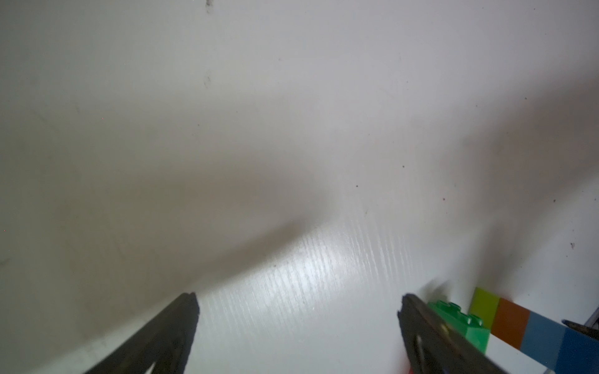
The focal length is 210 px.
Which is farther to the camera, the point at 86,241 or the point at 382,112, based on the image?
the point at 382,112

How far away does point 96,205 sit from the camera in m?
0.094

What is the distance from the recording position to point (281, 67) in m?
0.118

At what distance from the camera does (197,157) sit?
4.19 inches

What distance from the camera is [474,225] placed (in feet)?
0.633

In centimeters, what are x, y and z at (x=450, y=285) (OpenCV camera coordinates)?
(13.8, 8.4, 18.9)

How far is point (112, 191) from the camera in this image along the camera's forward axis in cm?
9.5

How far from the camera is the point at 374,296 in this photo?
0.513 ft

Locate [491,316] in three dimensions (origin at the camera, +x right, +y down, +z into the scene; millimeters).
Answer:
(177, 112, 191)

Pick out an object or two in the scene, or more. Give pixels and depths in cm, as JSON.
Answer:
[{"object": "green brick", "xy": [454, 318], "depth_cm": 16.2}]

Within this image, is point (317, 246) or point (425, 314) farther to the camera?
point (317, 246)

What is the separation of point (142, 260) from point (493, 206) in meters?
0.283

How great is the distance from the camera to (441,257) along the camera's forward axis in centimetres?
18.0

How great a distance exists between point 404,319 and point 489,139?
0.189 metres

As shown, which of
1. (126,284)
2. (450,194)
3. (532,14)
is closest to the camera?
(126,284)

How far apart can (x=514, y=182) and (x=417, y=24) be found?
18.1 centimetres

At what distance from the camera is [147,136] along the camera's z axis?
0.098 meters

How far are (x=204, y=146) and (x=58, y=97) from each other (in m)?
0.057
